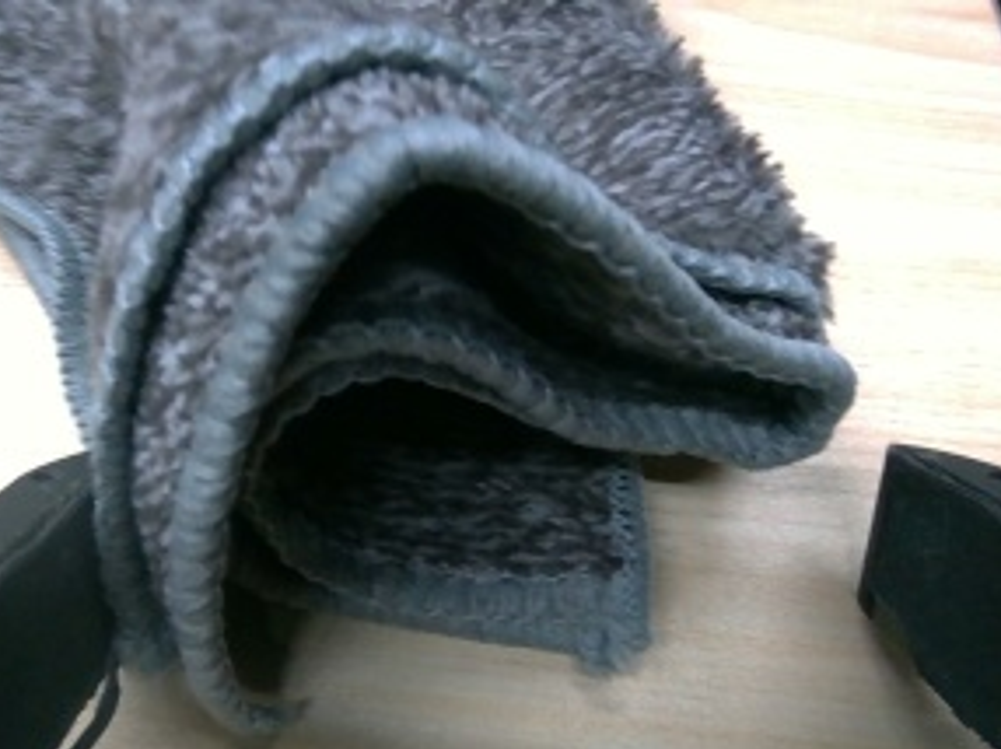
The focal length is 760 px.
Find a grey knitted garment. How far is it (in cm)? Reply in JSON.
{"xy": [421, 253], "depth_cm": 6.5}
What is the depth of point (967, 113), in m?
0.136
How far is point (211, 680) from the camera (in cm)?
6.7
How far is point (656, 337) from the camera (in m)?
0.069
